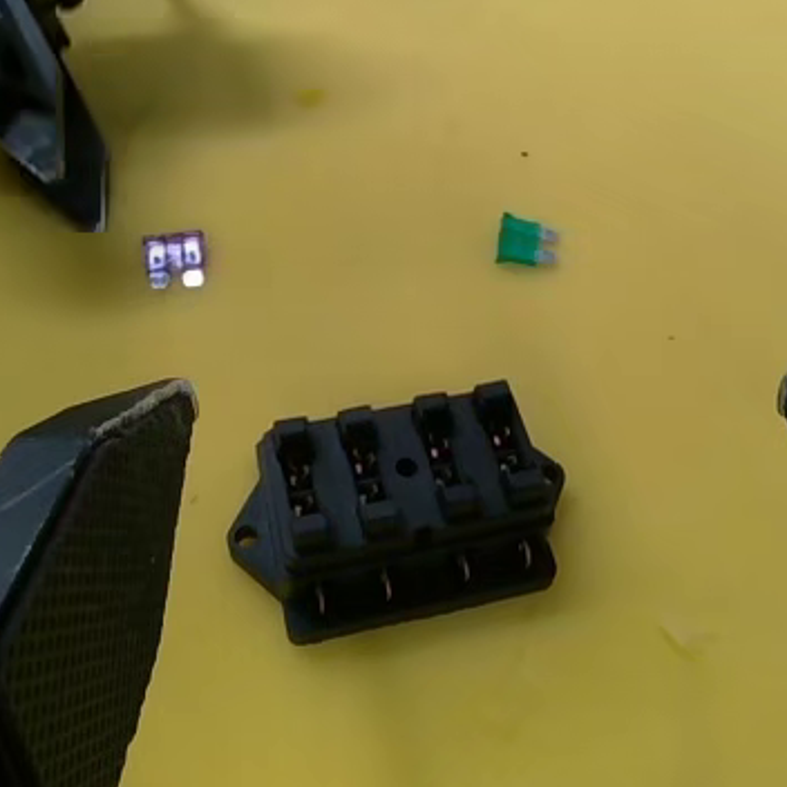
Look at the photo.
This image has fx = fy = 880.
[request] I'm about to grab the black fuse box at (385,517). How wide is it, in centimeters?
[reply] 4.8cm
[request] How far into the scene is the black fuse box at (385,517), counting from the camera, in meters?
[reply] 0.187m
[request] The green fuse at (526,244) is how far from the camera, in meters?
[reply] 0.269m
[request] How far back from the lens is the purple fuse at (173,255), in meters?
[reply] 0.259m
